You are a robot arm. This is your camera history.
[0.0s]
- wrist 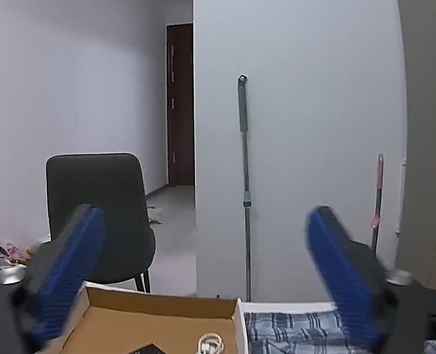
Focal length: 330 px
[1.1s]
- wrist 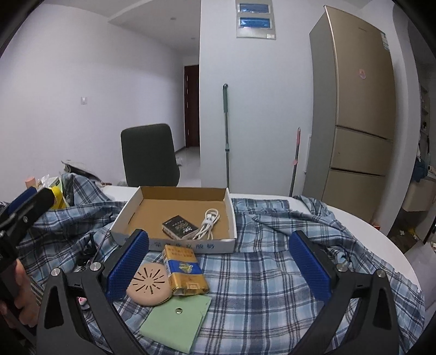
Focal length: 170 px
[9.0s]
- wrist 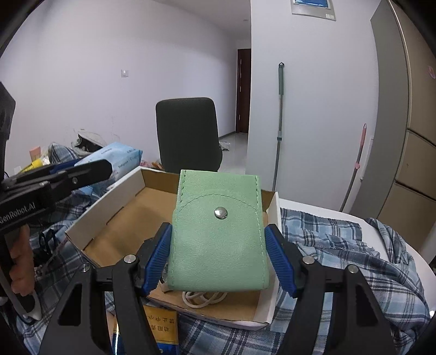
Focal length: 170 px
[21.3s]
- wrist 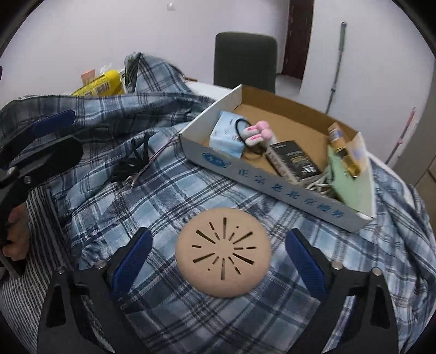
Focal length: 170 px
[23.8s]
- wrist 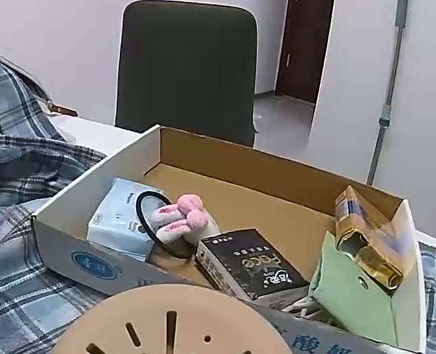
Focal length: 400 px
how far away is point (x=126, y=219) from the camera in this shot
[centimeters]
26 cm

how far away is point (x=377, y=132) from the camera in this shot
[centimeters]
127 cm

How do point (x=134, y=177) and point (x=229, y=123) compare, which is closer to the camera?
point (x=134, y=177)

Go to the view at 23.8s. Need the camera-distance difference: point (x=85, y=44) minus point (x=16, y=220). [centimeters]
173 cm

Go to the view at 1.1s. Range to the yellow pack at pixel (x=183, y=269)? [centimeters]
22 cm

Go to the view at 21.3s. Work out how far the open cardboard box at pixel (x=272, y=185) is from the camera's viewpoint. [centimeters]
16 cm

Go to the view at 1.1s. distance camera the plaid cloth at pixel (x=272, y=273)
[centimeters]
23 cm

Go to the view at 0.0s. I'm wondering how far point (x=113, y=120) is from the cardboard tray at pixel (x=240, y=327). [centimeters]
295 cm

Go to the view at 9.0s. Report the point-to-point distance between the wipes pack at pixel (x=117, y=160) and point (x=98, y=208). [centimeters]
10 cm

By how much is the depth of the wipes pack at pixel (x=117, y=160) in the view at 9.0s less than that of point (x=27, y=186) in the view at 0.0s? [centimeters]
187 cm

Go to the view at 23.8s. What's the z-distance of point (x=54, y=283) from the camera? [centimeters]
24 cm

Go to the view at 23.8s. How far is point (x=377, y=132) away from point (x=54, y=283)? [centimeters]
124 cm

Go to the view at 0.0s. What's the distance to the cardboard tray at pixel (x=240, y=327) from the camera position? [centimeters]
42 cm

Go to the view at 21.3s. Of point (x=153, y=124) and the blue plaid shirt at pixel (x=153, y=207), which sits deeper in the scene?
point (x=153, y=124)

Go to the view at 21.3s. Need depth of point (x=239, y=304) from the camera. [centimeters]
11 cm

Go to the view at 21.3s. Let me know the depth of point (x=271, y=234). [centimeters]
15 cm

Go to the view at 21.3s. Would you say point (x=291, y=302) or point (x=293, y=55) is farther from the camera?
point (x=293, y=55)

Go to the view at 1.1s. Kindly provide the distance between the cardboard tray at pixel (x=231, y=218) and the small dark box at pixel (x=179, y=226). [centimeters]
11 cm

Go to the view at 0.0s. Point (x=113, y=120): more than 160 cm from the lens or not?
yes

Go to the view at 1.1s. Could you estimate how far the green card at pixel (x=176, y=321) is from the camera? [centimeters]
16 cm

